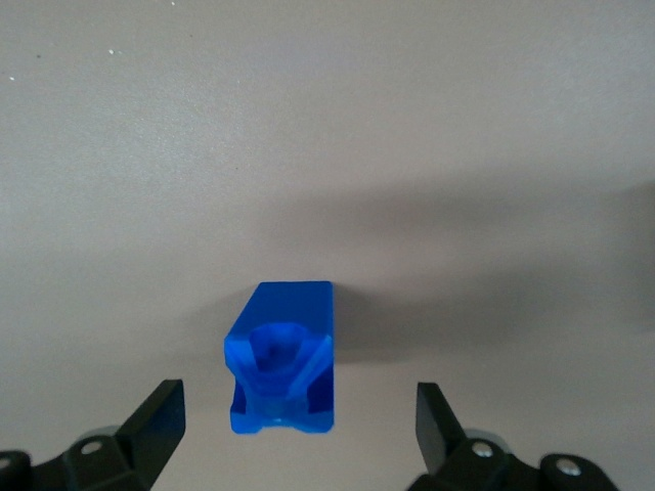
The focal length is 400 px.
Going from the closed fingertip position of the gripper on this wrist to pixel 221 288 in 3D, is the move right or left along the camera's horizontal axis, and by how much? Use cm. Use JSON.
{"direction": "left", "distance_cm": 5.8}

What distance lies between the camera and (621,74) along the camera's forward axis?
0.706 ft

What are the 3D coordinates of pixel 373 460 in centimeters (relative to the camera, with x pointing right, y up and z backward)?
(2.7, -14.5, -26.4)

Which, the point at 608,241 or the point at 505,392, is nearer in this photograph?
the point at 608,241

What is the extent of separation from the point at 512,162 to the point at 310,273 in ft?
0.439

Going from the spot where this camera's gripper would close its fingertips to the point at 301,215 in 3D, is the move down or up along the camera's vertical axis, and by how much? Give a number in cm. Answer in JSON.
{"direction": "up", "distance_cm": 7.1}

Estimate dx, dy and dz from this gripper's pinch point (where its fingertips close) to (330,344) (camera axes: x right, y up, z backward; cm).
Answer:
(0.9, 1.3, -0.6)

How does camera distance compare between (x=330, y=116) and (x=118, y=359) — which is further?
(x=118, y=359)

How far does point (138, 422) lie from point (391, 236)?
163 millimetres

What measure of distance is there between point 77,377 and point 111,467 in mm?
205

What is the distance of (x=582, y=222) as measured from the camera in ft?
0.759

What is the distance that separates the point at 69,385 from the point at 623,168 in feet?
1.205

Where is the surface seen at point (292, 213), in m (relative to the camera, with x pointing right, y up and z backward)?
(-0.023, 0.019, -0.232)

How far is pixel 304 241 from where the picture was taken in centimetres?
23.5

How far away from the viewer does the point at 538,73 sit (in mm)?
215

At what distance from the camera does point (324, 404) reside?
0.541 feet

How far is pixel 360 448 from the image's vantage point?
262 millimetres

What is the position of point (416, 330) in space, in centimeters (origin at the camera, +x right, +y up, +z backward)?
(5.2, -5.3, -24.6)

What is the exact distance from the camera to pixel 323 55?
0.215m

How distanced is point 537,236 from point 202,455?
25.9 cm

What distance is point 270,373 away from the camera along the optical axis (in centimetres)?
15.6

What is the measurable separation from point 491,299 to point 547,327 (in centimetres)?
4.1

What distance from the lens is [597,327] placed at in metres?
0.244

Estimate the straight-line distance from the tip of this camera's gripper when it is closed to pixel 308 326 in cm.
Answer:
2.3

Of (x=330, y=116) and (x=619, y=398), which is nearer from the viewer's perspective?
(x=330, y=116)
